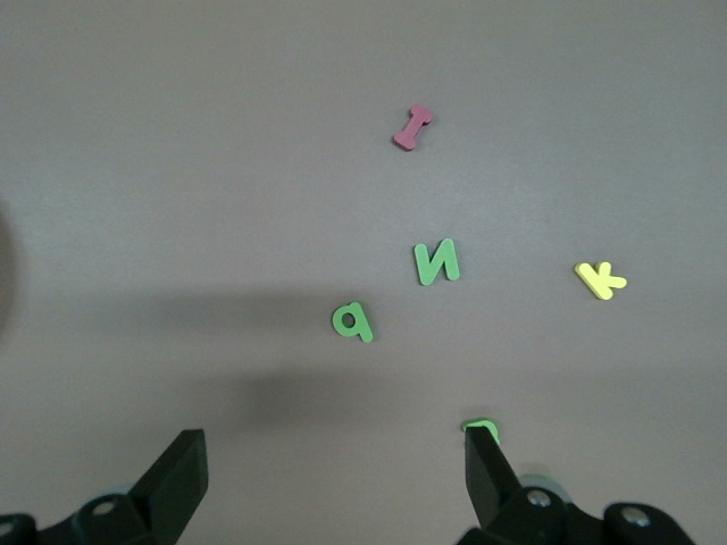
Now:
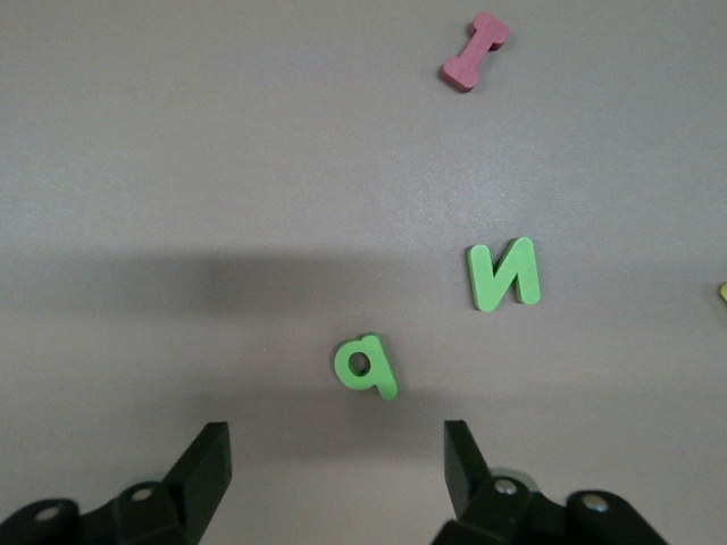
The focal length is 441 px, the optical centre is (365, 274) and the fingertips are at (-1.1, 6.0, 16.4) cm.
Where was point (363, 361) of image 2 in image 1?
[350, 318]
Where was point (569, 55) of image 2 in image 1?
[472, 126]
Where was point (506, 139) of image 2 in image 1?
[435, 178]
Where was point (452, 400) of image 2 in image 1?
[409, 341]
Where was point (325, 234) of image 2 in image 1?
[325, 240]
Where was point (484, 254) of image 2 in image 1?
[423, 250]
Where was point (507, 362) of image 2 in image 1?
[442, 317]
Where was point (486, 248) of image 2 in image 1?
[424, 245]
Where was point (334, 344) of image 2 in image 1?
[332, 309]
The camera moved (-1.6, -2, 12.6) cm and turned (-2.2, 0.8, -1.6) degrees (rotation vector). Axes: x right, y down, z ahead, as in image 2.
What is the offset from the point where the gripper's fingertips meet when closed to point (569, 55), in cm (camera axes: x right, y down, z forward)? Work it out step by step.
In image 1: (472, 126)
Lens distortion: small
Corrected for the turn = (472, 126) rotated by (2.2, -0.8, 1.6) degrees = (471, 110)
Parallax in x = 471 - 569 = -98 px
Pixels from centre = 471 - 365 = 106 px
Depth = (focal length · move right - pixels from centre · move ahead) / parallax = (441 · (-1.6) - 106 · 12.6) / (-98) = (-705.6 - 1335.6) / (-98) = -2041.2 / (-98) = 20.8 cm
Right of the camera ≈ 9.8 cm
Down from the camera ≈ -10.4 cm
Offset = (right, down, depth) - fingertips = (9.8, -10.4, 20.8) - (-1.1, 6.0, 16.4) = (10.9, -16.4, 4.4) cm
Between the fingers? no
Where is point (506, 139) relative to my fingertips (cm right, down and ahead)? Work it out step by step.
In image 1: (435, 178)
Lens distortion: small
Corrected for the turn = (435, 178) rotated by (2.2, -0.8, 1.6) degrees = (432, 162)
Parallax in x = 432 - 506 = -74 px
Pixels from centre = 432 - 365 = 67 px
Depth = (focal length · move right - pixels from centre · move ahead) / parallax = (441 · (-1.6) - 67 · 12.6) / (-74) = (-705.6 - 844.2) / (-74) = -1549.8 / (-74) = 20.9 cm
Right of the camera = (x - centre x) · depth / focal length = (506 - 365) · 20.9 / 441 = 6.7 cm
Down from the camera = (y - centre y) · depth / focal length = (139 - 274) · 20.9 / 441 = -6.4 cm
Offset = (right, down, depth) - fingertips = (6.7, -6.4, 20.9) - (-1.1, 6.0, 16.4) = (7.8, -12.4, 4.5) cm
Between the fingers? no
